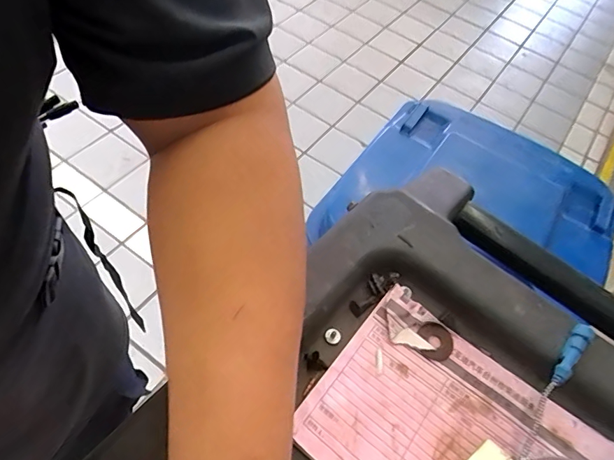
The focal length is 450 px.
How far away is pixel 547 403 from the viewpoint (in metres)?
0.334

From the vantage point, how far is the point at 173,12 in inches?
8.44

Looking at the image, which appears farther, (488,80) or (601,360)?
(488,80)

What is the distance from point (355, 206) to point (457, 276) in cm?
10.4

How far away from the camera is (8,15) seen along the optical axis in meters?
0.174

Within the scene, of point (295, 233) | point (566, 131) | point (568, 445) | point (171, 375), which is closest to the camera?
point (171, 375)

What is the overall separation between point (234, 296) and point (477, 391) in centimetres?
21.3

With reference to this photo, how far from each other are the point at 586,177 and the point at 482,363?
25.19 inches

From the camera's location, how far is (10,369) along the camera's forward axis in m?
0.335

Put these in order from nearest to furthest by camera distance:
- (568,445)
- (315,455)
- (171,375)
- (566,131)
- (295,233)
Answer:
(171,375) < (295,233) < (315,455) < (568,445) < (566,131)

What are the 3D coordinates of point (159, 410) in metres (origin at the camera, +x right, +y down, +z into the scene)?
(-0.085, 0.104, 0.261)

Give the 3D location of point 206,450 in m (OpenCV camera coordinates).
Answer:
(-0.047, 0.103, 0.210)

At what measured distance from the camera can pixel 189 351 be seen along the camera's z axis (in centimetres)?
22.9

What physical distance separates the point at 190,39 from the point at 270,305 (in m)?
0.141

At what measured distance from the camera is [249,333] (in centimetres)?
23.0

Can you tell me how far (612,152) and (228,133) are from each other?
232.9cm

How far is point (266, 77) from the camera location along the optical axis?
278 mm

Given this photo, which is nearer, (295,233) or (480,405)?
(295,233)

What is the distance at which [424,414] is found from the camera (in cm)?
32.2

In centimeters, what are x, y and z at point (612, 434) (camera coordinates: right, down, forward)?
(22.2, 14.9, 32.6)

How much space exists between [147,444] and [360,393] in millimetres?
145

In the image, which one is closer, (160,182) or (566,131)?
(160,182)

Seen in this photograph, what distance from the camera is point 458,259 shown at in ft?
1.220
